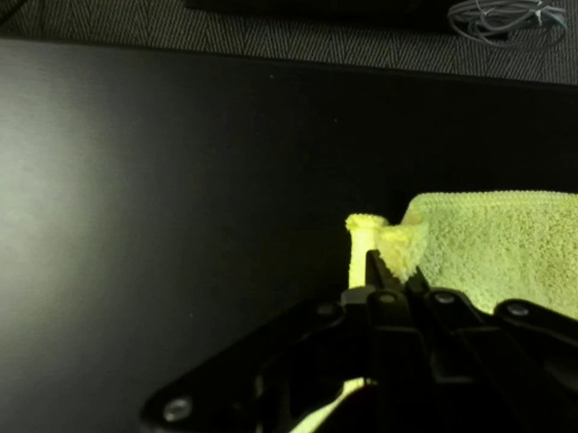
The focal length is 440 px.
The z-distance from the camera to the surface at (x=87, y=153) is 22.3 cm.
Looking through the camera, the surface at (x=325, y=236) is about 23.3 cm away.
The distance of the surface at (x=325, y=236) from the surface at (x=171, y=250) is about 8.1 cm.
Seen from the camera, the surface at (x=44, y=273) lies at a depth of 23.9 cm.
